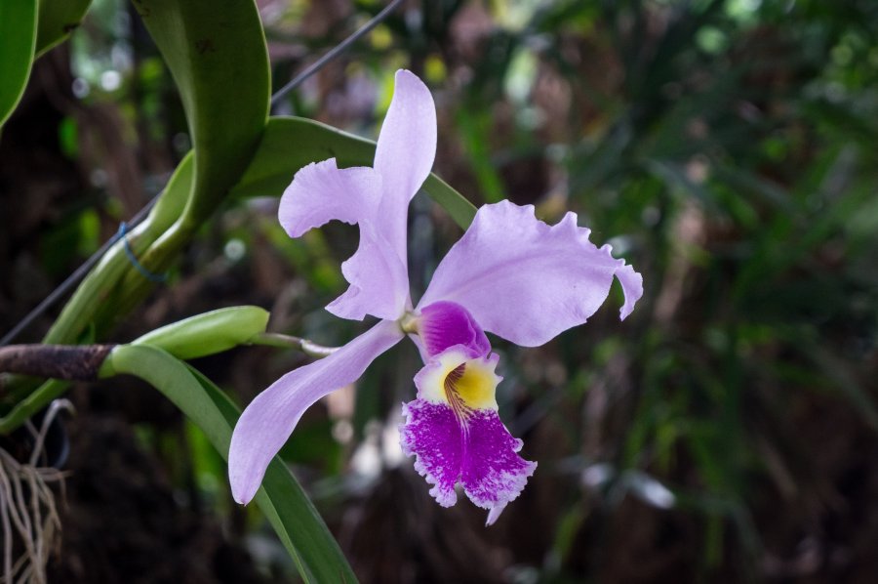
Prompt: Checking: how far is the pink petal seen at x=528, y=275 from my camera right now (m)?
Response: About 0.409 m.

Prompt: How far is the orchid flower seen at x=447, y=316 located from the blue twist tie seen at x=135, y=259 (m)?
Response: 0.128 m

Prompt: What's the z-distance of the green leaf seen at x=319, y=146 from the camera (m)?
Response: Somewhere near 0.441 m.

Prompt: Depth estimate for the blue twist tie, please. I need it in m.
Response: Close to 0.457 m.

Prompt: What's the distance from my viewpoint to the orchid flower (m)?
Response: It's about 0.406 m away.

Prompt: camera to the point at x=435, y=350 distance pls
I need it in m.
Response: The point at x=435, y=350 sits about 0.406 m away.

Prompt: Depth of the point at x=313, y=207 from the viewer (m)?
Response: Somewhere near 0.379 m.

